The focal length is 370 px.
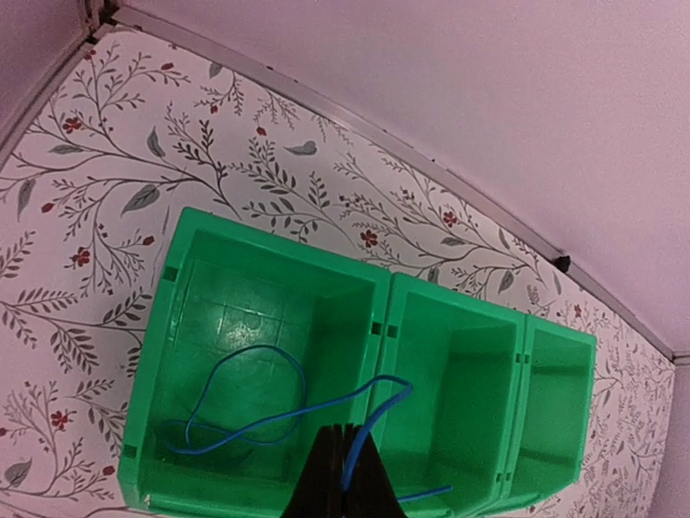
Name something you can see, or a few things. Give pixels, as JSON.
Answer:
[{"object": "thin blue cable", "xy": [259, 416]}]

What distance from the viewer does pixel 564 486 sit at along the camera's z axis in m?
0.25

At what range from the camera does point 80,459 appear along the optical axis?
0.18m

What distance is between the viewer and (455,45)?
9.39 inches

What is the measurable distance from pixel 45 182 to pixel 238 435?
0.756 feet

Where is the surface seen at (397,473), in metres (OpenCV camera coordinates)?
(0.046, 0.180, 0.263)

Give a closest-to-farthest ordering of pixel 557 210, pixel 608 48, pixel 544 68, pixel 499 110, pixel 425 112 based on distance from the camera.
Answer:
pixel 608 48, pixel 544 68, pixel 499 110, pixel 425 112, pixel 557 210

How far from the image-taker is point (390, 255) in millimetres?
307

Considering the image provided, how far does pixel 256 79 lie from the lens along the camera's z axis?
307 mm

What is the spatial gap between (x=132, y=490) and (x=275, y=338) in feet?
0.46

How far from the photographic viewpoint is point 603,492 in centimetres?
37.9

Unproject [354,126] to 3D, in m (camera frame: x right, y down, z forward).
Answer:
(0.012, -0.122, 0.337)

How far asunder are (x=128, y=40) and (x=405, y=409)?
399 millimetres

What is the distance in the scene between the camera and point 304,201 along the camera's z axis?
0.940 ft

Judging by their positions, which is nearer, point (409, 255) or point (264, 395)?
point (264, 395)

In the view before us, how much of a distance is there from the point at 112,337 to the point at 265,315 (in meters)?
0.11

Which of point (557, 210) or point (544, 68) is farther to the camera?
point (557, 210)

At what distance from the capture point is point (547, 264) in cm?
39.3
